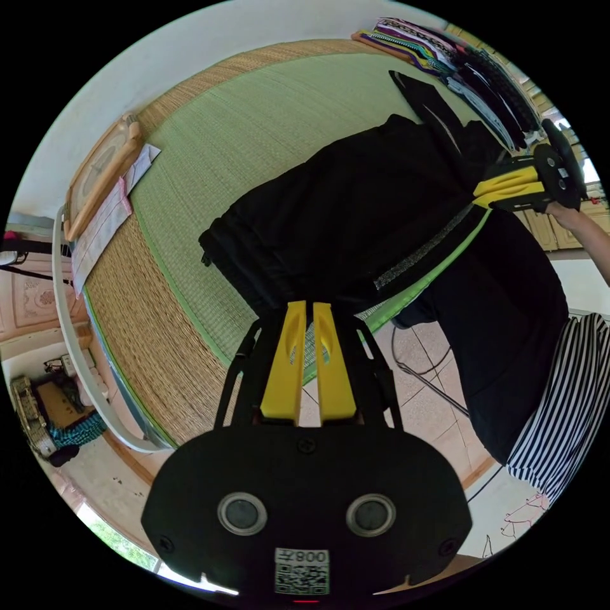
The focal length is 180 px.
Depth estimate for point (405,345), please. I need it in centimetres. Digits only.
106.6
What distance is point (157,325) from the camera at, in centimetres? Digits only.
29.0
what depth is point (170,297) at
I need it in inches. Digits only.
11.3
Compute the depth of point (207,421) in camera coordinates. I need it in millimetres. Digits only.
304
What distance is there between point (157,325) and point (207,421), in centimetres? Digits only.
22.8
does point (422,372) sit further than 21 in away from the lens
Yes.
